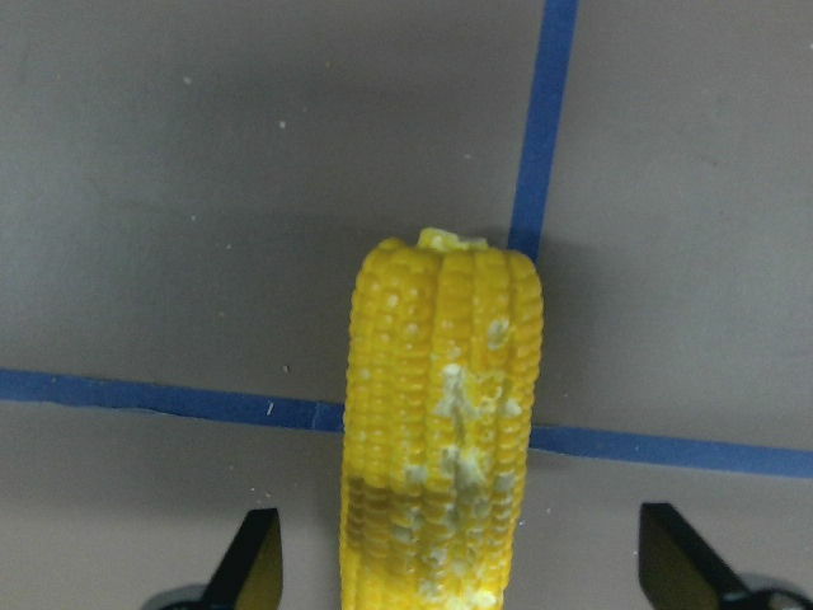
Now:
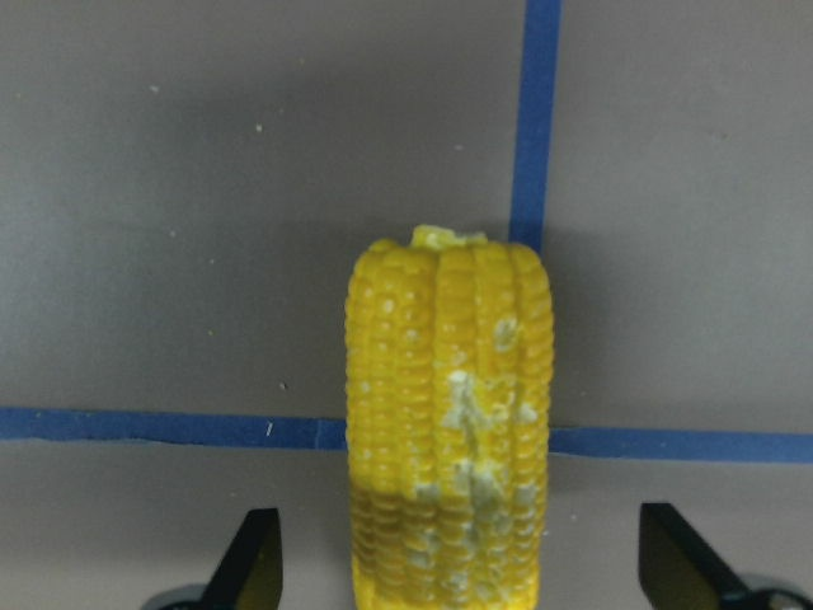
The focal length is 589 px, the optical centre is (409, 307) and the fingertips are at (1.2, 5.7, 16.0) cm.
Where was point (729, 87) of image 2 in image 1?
[724, 118]
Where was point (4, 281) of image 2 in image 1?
[31, 250]
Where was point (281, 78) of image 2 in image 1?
[306, 79]
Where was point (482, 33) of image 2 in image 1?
[498, 51]
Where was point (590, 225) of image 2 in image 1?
[584, 238]
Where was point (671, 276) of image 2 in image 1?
[656, 291]
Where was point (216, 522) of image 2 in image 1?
[214, 491]
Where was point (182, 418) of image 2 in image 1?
[188, 392]
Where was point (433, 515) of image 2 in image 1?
[419, 495]
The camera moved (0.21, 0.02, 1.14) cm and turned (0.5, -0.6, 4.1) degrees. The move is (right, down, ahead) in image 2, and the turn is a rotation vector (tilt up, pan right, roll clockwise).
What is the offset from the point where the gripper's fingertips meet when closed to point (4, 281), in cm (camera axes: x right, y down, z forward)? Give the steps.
Match in image 1: (31, 250)
Lens distortion: small
With the camera's turn undone = (31, 250) rotated by (-0.5, 0.6, -4.1) degrees = (37, 282)
Shift in x = 37 - 4 = 33 px
Pixels from centre = 37 - 409 = -372 px
Depth = (focal length * move right - pixels from centre * move ahead) / shift = (589 * 0.21 - (-372) * 1.14) / 33 = (123.69 - (-424.08)) / 33 = 547.77 / 33 = 16.6 cm
Right of the camera = (x - centre x) * depth / focal length = (4 - 409) * 16.6 / 589 = -11.4 cm
Down from the camera = (y - centre y) * depth / focal length = (281 - 307) * 16.6 / 589 = -0.7 cm
Offset = (right, down, depth) - fingertips = (-11.4, -0.7, 16.6) - (1.2, 5.7, 16.0) = (-12.6, -6.4, 0.6) cm
Between the fingers? no
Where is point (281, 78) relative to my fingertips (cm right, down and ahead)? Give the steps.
Match in image 1: (306, 79)
Lens distortion: small
With the camera's turn undone = (306, 79) rotated by (-0.5, 0.6, -4.1) degrees = (297, 93)
Shift in x = 297 - 281 = 16 px
Pixels from centre = 297 - 409 = -112 px
Depth = (focal length * move right - pixels from centre * move ahead) / shift = (589 * 0.21 - (-112) * 1.14) / 16 = (123.69 - (-127.68)) / 16 = 251.37 / 16 = 15.7 cm
Right of the camera = (x - centre x) * depth / focal length = (281 - 409) * 15.7 / 589 = -3.4 cm
Down from the camera = (y - centre y) * depth / focal length = (78 - 307) * 15.7 / 589 = -6.1 cm
Offset = (right, down, depth) - fingertips = (-3.4, -6.1, 15.7) - (1.2, 5.7, 16.0) = (-4.6, -11.8, -0.3) cm
Between the fingers? no
